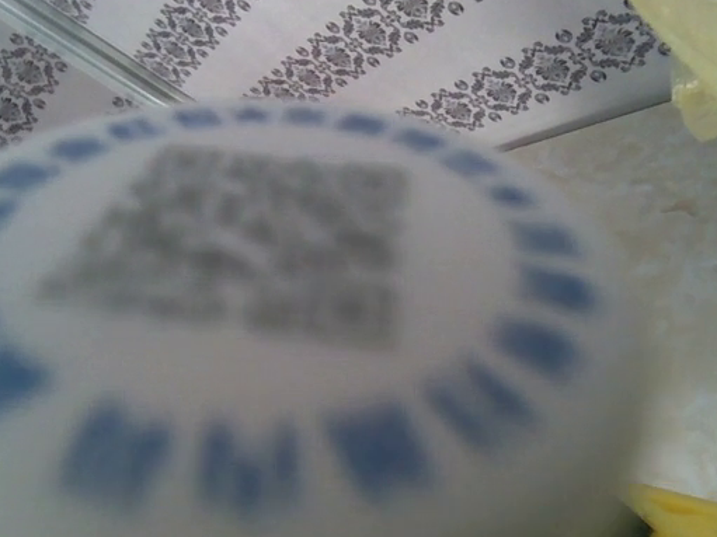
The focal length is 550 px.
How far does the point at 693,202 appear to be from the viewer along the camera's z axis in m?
0.441

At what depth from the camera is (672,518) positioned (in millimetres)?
75

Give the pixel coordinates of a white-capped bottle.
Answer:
[242, 349]

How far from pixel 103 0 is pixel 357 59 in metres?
0.313

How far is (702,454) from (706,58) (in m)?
0.305

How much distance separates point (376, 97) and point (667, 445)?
465 millimetres

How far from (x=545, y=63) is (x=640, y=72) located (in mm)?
81

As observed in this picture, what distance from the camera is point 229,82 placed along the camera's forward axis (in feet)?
2.355

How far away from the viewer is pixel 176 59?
708 millimetres

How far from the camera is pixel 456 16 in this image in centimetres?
51.5

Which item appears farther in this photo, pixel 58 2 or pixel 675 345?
pixel 58 2

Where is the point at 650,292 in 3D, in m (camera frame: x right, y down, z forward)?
(0.223, 0.019, 0.433)

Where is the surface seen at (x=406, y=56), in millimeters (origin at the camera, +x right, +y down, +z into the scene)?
(48, -217, 582)

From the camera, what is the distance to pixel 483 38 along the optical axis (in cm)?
52.9

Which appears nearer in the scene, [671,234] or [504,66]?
[671,234]

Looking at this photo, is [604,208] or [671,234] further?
[604,208]

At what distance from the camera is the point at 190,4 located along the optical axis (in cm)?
60.8

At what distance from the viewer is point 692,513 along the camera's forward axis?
0.261ft
